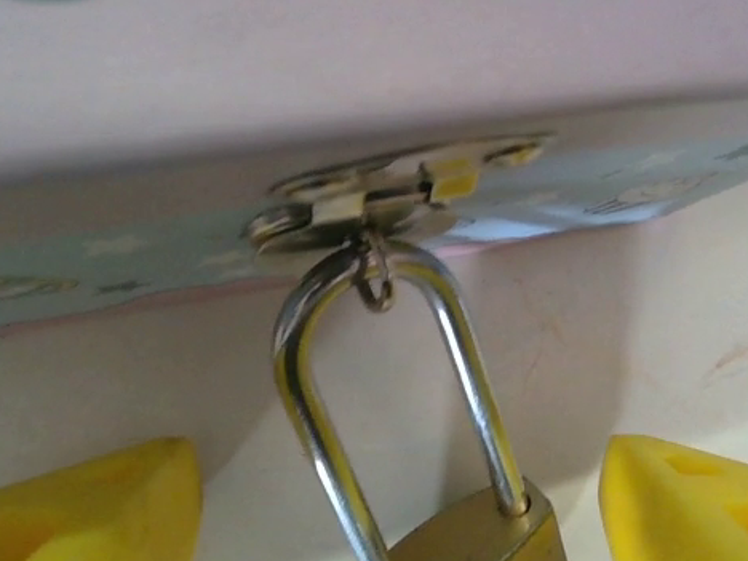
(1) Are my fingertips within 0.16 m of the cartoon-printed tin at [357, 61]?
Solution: yep
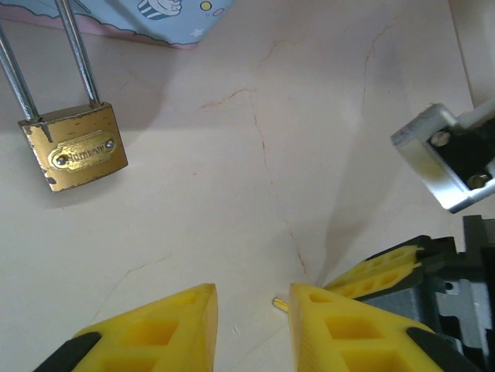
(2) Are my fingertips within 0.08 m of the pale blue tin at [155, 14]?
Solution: nope
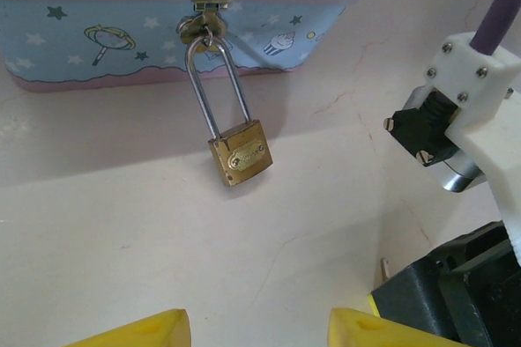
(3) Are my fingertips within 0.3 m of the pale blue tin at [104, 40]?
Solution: yep
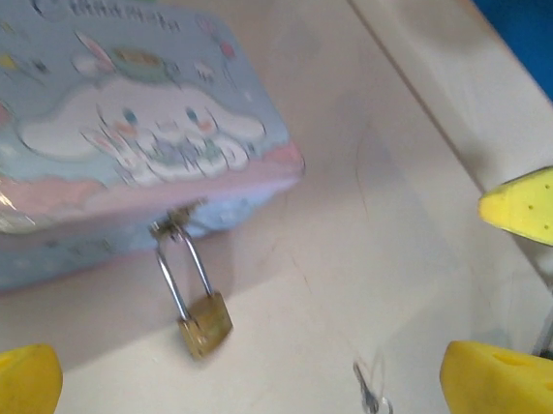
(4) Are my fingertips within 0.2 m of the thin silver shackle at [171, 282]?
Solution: yep
